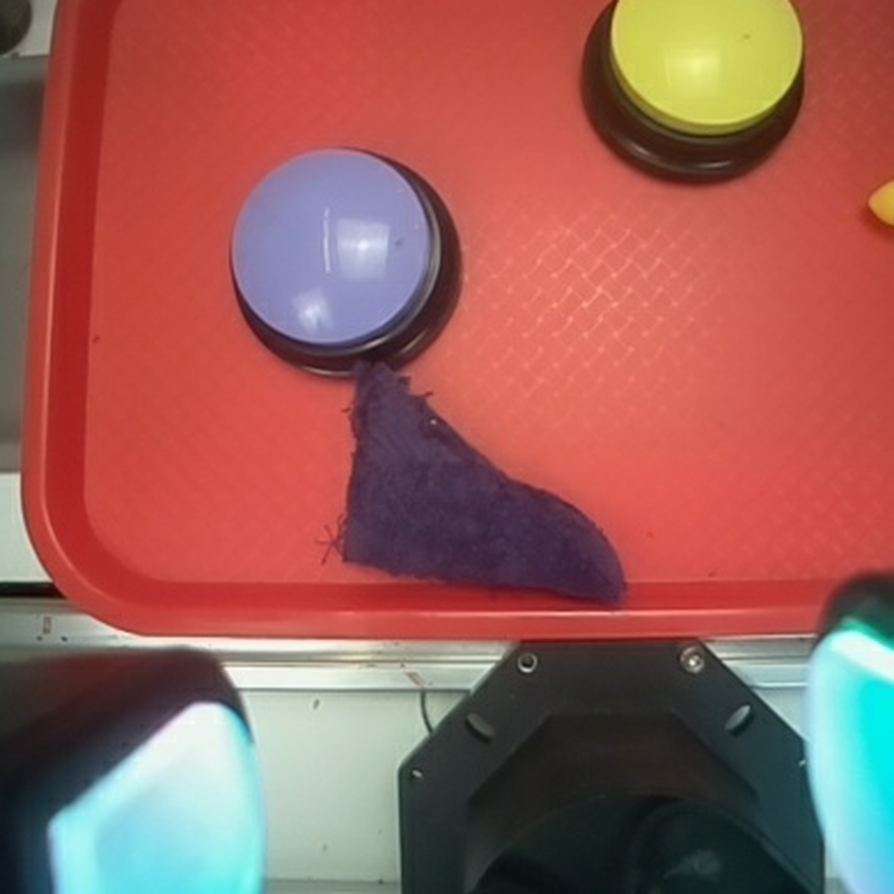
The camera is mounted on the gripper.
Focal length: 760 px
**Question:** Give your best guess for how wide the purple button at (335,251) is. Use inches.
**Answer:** The purple button at (335,251) is roughly 2.9 inches across.

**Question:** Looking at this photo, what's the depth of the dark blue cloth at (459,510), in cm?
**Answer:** The range from the camera to the dark blue cloth at (459,510) is 26.8 centimetres.

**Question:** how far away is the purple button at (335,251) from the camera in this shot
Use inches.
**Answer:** The estimated depth of the purple button at (335,251) from the camera is 10.0 inches.

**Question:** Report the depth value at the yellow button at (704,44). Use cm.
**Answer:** The yellow button at (704,44) has a depth from the camera of 26.3 centimetres.

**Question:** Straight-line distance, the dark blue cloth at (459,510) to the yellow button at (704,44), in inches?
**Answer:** The 3D distance between the dark blue cloth at (459,510) and the yellow button at (704,44) comes to 7.3 inches.

